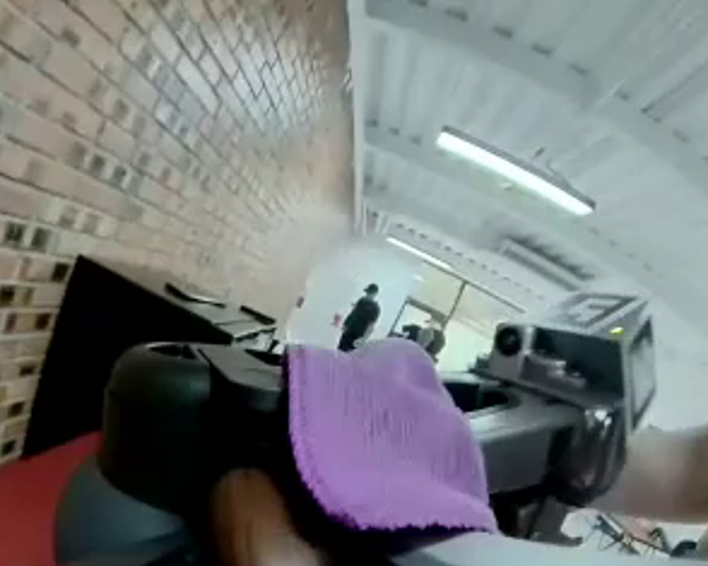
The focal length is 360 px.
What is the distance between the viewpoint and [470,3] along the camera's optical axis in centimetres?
184.3

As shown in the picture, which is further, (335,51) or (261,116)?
(335,51)

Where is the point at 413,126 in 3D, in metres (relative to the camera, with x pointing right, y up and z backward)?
(0.599, 1.494, -3.450)

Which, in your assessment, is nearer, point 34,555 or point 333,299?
point 34,555

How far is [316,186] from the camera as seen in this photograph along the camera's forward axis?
2556mm

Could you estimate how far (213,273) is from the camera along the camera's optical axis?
4.781 ft

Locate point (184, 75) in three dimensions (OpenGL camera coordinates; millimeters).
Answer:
(-389, 523, -768)

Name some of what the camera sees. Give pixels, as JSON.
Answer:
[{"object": "kettle", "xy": [160, 420]}]

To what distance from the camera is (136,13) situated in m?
0.539

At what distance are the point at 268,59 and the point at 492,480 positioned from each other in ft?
4.418

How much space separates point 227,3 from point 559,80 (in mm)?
1985

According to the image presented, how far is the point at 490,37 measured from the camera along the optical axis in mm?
1978

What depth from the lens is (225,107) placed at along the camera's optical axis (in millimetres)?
1009

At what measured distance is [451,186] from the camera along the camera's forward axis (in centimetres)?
426.7

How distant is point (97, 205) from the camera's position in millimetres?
666

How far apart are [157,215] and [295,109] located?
92.5 centimetres

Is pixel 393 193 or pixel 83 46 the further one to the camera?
pixel 393 193

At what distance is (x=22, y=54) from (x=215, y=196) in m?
0.841
